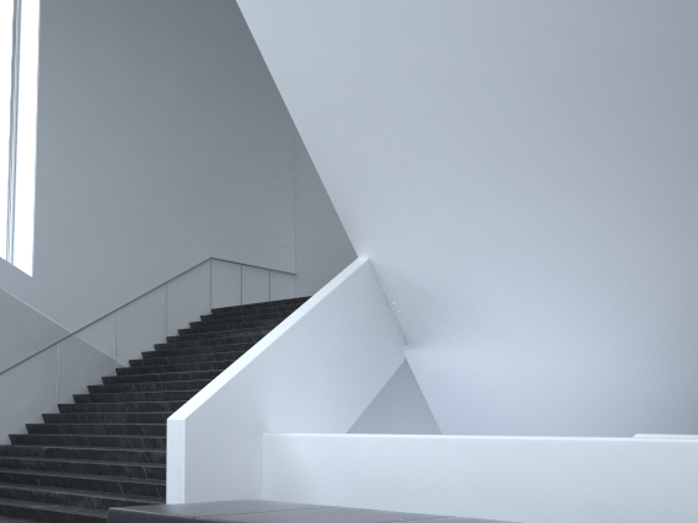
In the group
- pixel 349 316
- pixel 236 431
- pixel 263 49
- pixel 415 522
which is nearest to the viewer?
pixel 415 522

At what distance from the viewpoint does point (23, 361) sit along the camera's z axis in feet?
59.6

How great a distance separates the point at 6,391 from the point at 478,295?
8.00 m

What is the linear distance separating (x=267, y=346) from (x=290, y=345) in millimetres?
691

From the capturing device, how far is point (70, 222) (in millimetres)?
19481

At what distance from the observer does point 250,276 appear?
24.4 m

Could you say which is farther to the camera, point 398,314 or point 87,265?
point 87,265

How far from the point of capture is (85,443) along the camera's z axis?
16.1 metres

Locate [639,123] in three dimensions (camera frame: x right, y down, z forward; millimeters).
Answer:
(2864, -1372, 11110)

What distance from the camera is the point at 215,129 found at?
2369 centimetres

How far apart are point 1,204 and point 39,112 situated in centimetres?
178

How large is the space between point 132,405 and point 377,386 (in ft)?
12.8

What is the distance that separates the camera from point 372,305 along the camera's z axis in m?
17.0

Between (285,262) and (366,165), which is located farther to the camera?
(285,262)

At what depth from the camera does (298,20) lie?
13.2 m

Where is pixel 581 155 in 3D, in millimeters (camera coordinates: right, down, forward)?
(2491, -1146, 12011)

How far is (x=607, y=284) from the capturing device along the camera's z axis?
13596mm

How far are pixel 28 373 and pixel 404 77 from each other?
9162 millimetres

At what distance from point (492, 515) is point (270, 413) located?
3.65 meters

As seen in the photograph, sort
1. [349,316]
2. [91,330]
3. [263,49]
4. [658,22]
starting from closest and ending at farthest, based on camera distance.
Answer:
1. [658,22]
2. [263,49]
3. [349,316]
4. [91,330]

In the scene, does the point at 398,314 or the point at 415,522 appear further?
the point at 398,314

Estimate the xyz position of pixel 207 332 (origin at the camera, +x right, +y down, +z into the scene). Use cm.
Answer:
(-279, 139, 2130)

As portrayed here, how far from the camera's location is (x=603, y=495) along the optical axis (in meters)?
9.72
